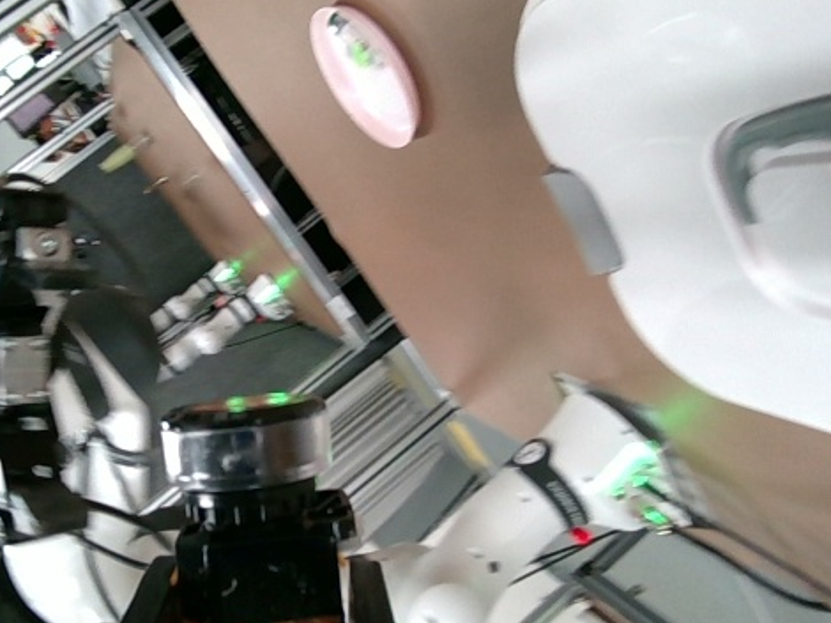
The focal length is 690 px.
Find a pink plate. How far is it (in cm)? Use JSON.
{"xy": [361, 64], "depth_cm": 79.4}
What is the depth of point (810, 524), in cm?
68.4
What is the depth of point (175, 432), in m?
0.14
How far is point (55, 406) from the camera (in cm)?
30.2
